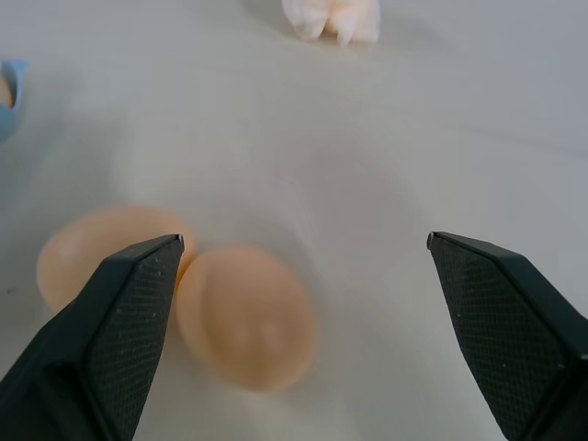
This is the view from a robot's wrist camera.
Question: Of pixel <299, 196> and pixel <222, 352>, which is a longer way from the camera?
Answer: pixel <299, 196>

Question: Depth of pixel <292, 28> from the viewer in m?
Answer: 0.273

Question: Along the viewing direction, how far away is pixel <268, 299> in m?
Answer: 0.116

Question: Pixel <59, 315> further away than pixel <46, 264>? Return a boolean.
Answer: False

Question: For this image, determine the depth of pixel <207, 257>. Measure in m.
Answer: 0.122

